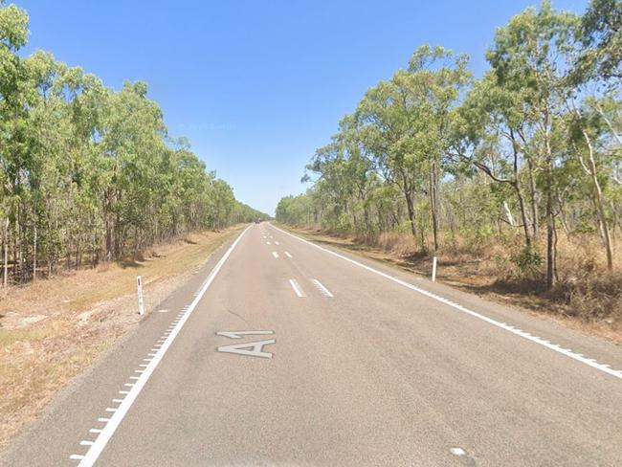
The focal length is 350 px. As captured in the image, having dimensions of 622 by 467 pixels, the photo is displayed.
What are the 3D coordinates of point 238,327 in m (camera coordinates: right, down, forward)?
(-1.53, 1.99, 7.46)

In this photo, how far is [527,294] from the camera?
37.1 ft

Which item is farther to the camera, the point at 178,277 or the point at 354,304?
the point at 178,277

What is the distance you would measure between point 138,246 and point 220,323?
26.5 m

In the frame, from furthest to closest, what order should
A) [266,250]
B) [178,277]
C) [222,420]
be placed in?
[266,250] → [178,277] → [222,420]

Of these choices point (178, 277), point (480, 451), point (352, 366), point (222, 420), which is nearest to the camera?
point (480, 451)

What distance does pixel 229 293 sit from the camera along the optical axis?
11055mm

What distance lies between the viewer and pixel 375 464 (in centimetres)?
312

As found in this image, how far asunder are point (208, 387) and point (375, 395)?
221cm

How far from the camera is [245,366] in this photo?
5406mm

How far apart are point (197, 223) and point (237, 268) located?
46.2m

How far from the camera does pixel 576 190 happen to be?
1275 centimetres

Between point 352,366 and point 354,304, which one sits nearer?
point 352,366

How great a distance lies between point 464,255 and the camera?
19.8 meters

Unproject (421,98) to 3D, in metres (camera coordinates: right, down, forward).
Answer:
(6.56, -8.03, 20.91)

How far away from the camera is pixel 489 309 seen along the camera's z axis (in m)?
8.88

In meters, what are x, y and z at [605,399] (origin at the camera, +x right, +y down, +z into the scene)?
(3.52, 1.99, 4.22)

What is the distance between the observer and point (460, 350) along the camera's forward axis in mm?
5855

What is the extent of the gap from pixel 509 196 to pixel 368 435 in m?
14.5

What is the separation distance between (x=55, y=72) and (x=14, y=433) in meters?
18.8

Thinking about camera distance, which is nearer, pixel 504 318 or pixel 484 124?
pixel 504 318

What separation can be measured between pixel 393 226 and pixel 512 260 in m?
19.7

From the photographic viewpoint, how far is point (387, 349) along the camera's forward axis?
19.5 ft
